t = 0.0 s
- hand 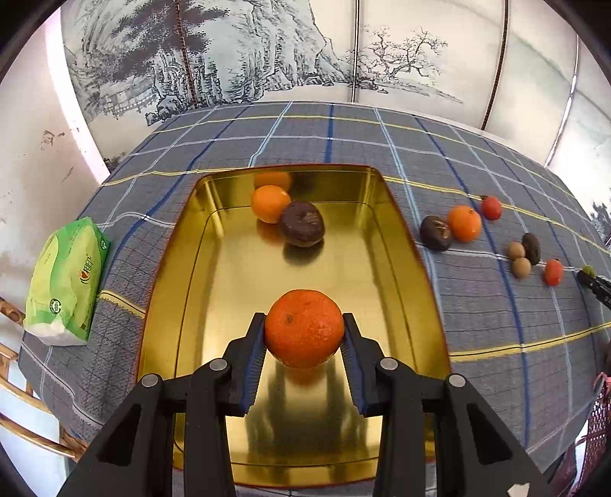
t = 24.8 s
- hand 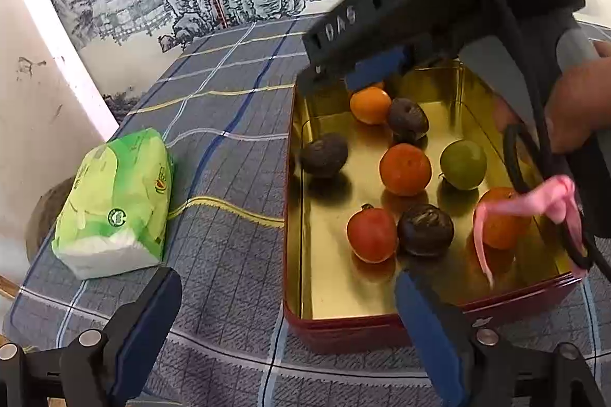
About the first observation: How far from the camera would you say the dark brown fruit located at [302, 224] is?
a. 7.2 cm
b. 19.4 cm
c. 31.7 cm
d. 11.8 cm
b
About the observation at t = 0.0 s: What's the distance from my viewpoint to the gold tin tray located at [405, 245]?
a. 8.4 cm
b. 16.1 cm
b
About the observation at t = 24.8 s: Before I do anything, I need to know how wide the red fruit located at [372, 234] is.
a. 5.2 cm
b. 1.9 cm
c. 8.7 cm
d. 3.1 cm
d
